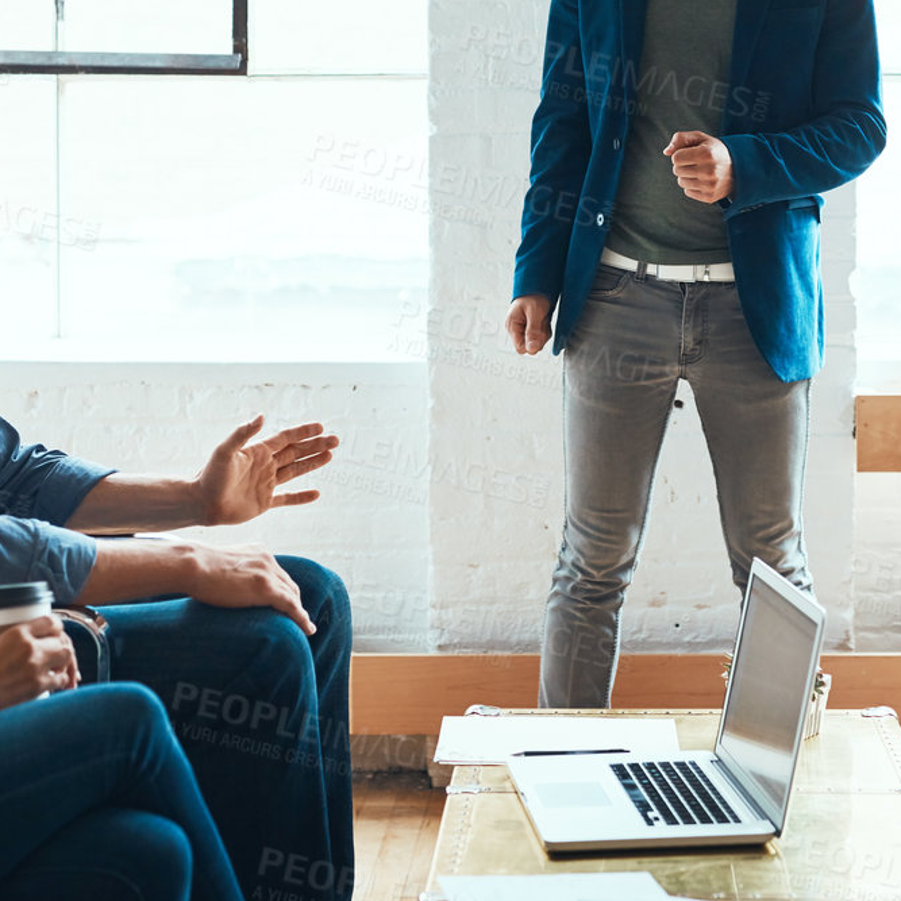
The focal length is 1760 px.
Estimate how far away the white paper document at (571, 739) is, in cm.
216.4
